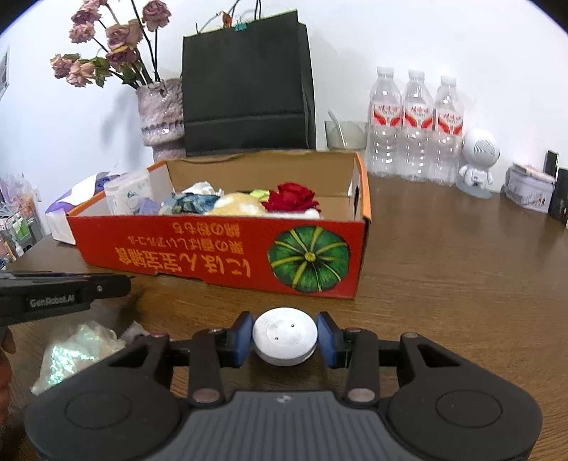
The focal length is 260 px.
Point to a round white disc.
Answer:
(285, 335)

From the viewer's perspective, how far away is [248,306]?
203 millimetres

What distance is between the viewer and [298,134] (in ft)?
1.371

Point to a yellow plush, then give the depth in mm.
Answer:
[234,206], 222 mm

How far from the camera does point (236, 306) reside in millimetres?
203

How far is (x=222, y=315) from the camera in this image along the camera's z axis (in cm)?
19.6

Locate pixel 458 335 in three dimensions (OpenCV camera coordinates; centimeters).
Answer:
(12.9, 5.9, 15.9)

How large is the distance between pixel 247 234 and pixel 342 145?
1.188 ft

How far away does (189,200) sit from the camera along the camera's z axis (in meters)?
0.267

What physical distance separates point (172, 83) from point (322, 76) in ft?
1.044

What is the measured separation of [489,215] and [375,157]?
0.240 m

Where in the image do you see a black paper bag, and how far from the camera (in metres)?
[247,89], 0.401 metres

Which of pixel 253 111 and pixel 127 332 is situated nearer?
pixel 127 332

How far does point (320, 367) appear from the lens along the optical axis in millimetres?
153

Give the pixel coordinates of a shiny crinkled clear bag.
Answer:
(76, 351)

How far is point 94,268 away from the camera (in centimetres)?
26.2

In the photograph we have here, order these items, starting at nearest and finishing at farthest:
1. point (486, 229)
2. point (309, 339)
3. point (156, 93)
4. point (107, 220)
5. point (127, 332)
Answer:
point (309, 339) → point (127, 332) → point (107, 220) → point (486, 229) → point (156, 93)

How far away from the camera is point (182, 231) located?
19.6cm

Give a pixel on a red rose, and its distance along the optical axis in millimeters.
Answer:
[293,197], 255 millimeters

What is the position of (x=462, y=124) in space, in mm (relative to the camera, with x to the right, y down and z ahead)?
(328, -244, 363)

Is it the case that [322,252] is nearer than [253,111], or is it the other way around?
[322,252]

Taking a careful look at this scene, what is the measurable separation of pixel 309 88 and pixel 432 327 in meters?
0.445
